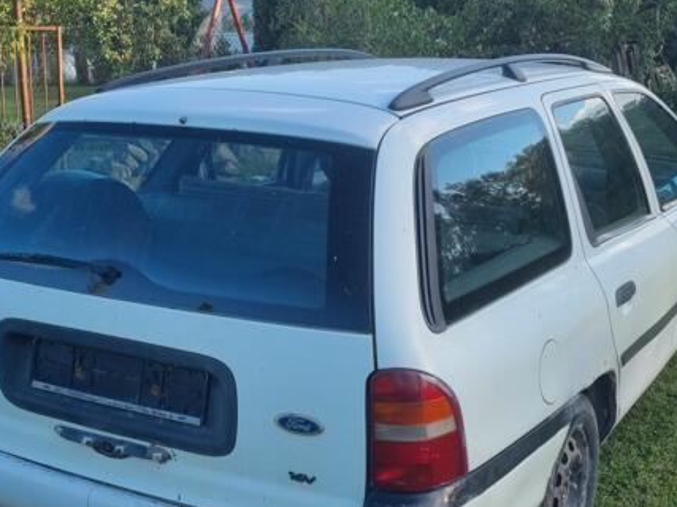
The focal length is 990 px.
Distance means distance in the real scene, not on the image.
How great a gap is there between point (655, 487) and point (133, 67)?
17841mm

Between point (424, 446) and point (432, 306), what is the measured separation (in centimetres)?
34

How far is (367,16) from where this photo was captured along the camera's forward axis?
45.3 feet

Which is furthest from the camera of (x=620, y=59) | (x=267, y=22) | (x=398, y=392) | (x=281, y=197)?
(x=267, y=22)

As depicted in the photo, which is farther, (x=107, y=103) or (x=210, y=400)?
(x=107, y=103)

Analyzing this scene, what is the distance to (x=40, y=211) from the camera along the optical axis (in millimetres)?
2932

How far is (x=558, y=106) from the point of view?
3561mm

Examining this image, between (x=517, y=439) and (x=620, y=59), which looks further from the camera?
(x=620, y=59)

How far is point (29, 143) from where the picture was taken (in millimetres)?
3124

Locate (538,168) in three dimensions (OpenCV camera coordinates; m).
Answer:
(0.64, -0.27, 3.27)

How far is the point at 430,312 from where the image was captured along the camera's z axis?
2448mm

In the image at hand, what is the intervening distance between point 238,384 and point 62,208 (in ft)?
2.93

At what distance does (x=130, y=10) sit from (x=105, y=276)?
61.0 ft

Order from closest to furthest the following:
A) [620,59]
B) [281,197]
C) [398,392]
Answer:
[398,392], [281,197], [620,59]

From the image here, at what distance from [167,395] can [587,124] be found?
2.05 m

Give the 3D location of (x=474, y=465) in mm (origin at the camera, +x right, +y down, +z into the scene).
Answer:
(338, 527, 2489)

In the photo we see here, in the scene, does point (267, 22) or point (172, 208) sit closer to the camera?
point (172, 208)

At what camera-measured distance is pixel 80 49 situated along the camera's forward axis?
21439mm

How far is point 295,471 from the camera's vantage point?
2.38 metres

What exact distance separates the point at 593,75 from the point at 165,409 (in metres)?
2.44

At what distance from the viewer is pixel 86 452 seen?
263 centimetres

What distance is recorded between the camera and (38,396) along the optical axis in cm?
269

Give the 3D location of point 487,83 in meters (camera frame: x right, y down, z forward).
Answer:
(0.48, -0.55, 3.28)
